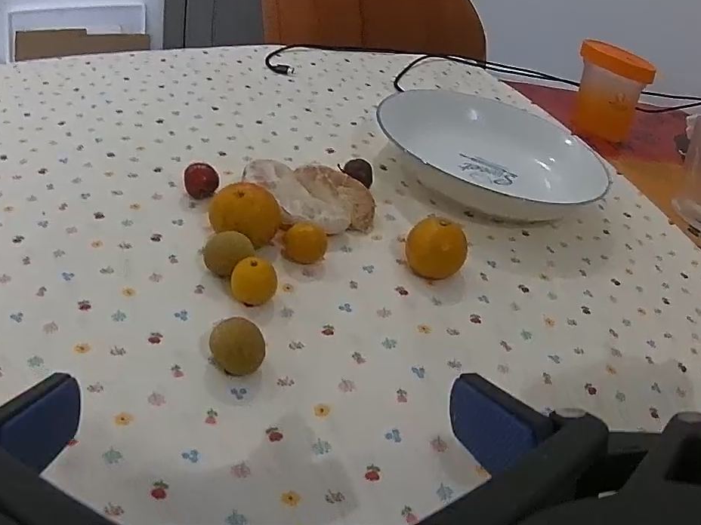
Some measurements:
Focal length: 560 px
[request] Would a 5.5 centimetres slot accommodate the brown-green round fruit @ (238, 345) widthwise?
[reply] Yes.
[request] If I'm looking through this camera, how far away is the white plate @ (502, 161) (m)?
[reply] 0.472
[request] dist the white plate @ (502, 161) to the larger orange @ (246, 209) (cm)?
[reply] 27.3
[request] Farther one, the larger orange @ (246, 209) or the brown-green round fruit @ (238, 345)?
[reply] larger orange
